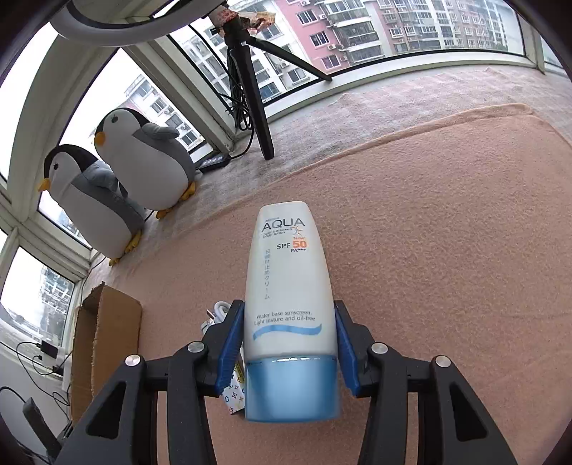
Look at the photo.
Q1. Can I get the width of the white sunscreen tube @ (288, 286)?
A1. 44 mm

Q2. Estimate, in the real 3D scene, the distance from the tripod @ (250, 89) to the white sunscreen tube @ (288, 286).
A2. 242 mm

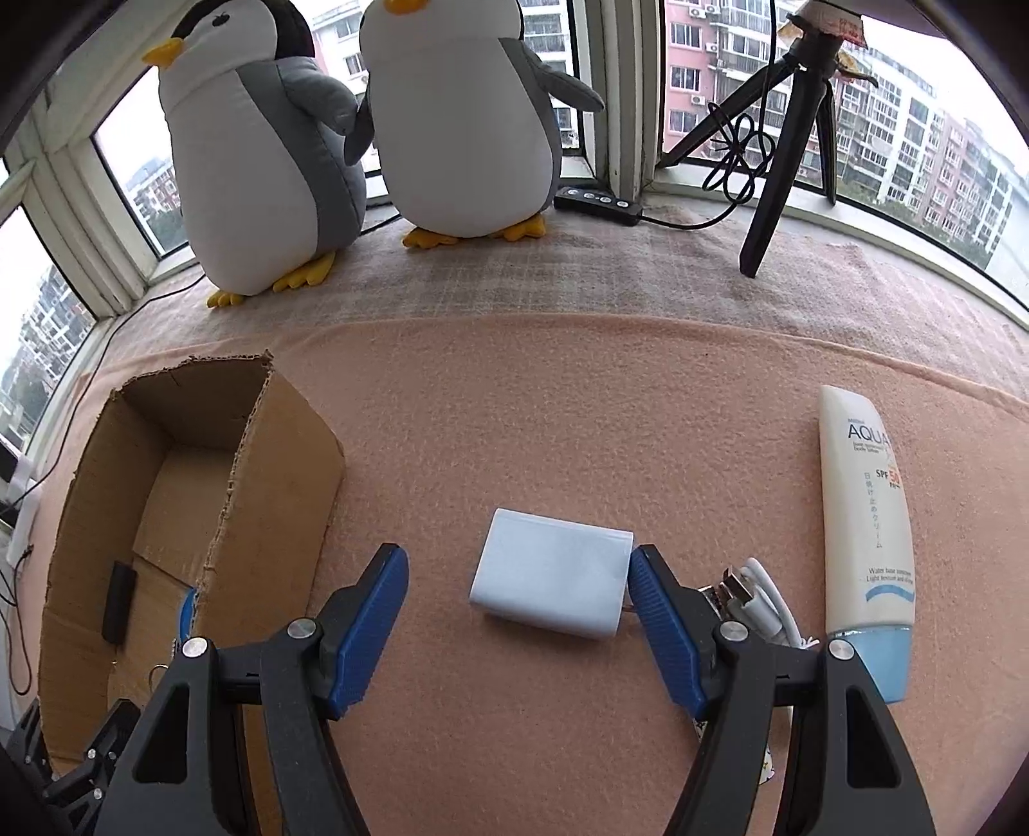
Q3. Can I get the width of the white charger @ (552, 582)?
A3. 46 mm

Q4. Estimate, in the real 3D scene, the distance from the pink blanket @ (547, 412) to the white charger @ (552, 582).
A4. 81 mm

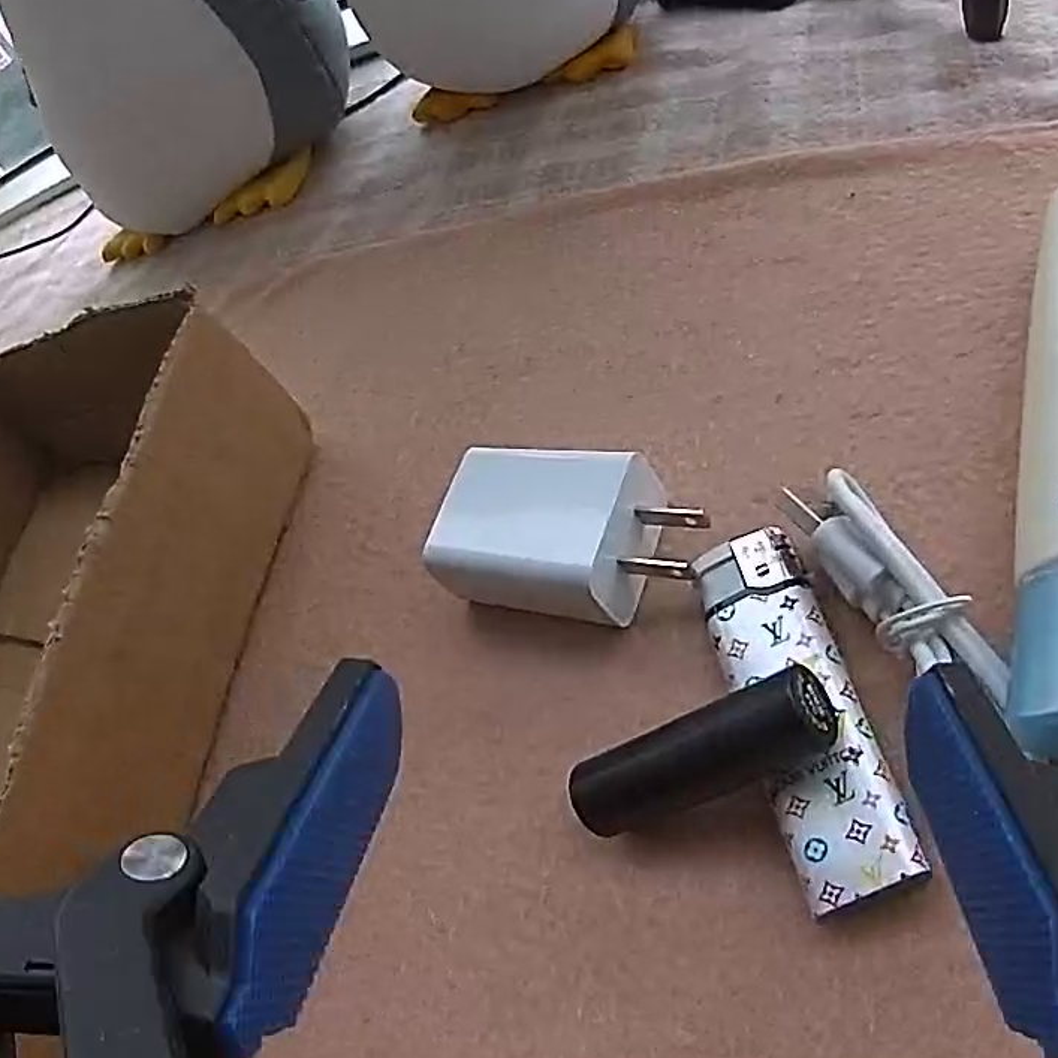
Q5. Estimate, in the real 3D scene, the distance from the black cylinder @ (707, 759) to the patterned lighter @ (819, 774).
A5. 21 mm

